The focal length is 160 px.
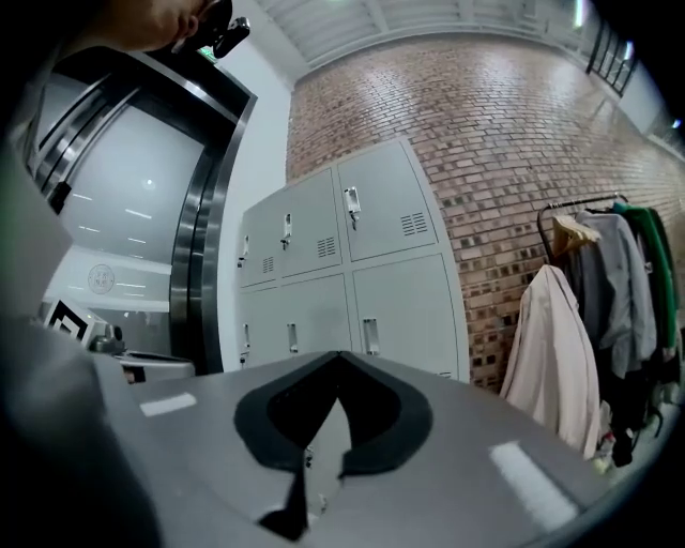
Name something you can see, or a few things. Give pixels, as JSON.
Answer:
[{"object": "lockers", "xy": [353, 268]}]

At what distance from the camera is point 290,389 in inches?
2.34
